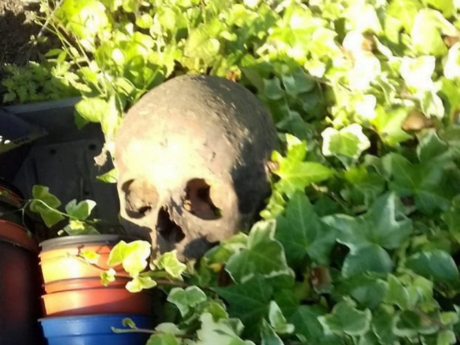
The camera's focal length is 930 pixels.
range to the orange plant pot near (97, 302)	83.6 cm
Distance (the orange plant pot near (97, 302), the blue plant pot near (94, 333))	2.8 cm
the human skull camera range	82.2 cm
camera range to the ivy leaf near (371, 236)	78.0 cm
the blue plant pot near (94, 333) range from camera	82.6 cm
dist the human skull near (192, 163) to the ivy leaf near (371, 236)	16.8 cm
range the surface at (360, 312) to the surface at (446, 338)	6.9 cm
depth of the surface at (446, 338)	72.6 cm
